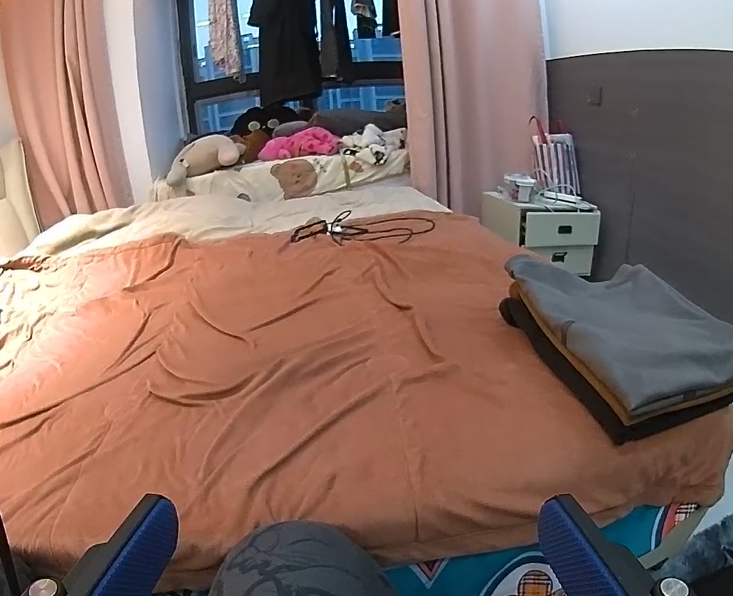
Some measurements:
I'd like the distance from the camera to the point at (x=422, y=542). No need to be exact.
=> Maybe 0.18 metres.
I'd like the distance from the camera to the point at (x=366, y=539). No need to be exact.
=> Maybe 0.18 metres.
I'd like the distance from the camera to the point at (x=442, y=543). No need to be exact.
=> Maybe 0.18 metres.
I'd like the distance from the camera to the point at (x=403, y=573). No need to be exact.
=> Maybe 0.18 metres.
